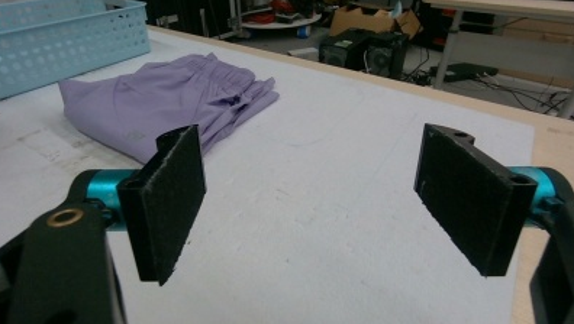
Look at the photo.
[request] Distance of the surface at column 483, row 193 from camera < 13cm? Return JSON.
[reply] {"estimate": true}
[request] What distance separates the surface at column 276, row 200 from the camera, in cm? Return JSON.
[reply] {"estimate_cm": 27.5}
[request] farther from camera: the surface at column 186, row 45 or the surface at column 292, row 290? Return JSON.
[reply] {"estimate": "surface at column 186, row 45"}
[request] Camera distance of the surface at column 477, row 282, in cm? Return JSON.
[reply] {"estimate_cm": 21.2}
